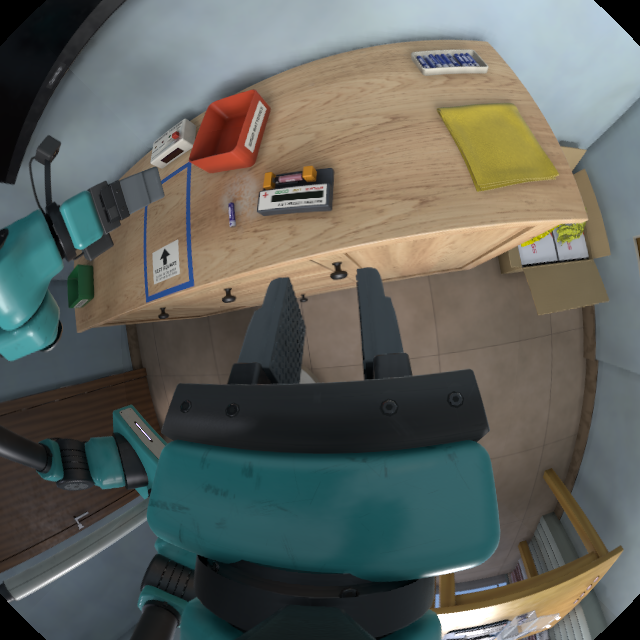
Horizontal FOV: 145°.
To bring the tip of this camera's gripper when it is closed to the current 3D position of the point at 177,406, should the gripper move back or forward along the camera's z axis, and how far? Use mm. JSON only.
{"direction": "back", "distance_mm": 61}

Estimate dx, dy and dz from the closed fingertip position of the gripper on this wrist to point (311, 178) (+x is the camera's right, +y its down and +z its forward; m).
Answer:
(-0.016, -0.183, 0.177)

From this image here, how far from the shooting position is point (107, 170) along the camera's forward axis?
457mm

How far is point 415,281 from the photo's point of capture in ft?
3.41

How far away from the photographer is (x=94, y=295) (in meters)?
0.56

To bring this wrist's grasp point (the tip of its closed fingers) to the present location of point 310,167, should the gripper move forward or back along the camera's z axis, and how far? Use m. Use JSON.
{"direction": "forward", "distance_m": 0.169}

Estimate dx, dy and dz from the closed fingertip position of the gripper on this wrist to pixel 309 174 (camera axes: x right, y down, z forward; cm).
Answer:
(-1.8, -18.5, 17.0)

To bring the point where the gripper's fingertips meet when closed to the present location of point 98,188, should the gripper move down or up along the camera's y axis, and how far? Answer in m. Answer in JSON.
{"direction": "up", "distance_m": 0.116}

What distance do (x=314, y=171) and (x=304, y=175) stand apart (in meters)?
0.02

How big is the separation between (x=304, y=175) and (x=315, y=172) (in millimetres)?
20

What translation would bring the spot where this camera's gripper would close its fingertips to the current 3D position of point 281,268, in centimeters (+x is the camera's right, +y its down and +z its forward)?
(-7.3, -8.3, 31.4)

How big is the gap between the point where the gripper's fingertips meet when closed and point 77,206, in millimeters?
247

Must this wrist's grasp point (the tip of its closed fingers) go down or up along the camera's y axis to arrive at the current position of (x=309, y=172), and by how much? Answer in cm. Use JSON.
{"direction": "up", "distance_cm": 18.8}

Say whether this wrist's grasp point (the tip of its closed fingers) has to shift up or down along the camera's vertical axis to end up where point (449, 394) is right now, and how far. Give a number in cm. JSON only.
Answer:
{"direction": "down", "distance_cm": 2.9}

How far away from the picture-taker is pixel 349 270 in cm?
58.7

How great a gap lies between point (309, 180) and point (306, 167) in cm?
2.0

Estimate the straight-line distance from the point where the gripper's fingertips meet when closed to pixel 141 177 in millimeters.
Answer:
242

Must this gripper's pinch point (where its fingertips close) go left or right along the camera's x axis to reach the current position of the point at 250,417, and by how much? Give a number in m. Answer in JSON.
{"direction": "left", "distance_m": 0.023}

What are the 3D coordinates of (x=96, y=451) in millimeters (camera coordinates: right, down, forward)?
(-610, 359, 432)

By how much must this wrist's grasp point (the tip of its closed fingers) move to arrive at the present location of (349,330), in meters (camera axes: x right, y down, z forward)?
(0.129, 0.057, 1.014)
